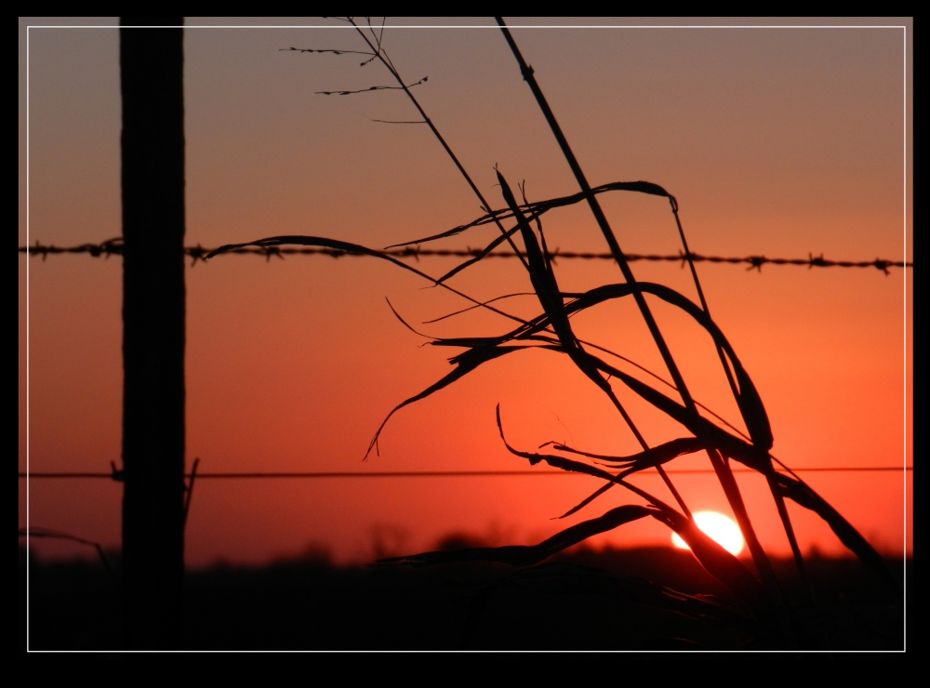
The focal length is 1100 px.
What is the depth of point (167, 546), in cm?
154.1
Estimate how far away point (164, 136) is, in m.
1.54
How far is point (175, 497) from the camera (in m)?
1.54
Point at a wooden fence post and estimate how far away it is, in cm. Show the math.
Position in the image: (152, 333)
Edge pixels: (152, 17), (152, 644)
Size in pixels = 644 - 17 = 627 px
True size ≈ 88.0 cm
Distance from the camera = focal length × true size / size in pixels = 1100 × 88.0 / 627 = 154.4 cm
